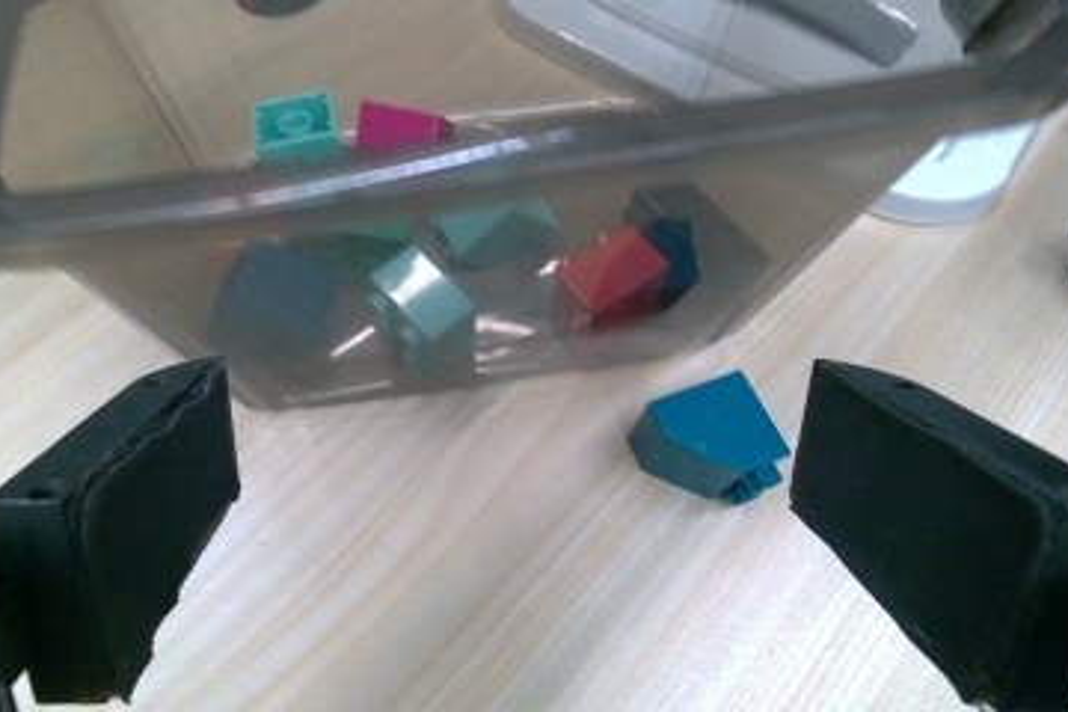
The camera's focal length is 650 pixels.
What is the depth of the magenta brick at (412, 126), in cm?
24.6
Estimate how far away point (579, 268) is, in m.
0.163
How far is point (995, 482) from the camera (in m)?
0.063
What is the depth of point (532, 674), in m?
0.187
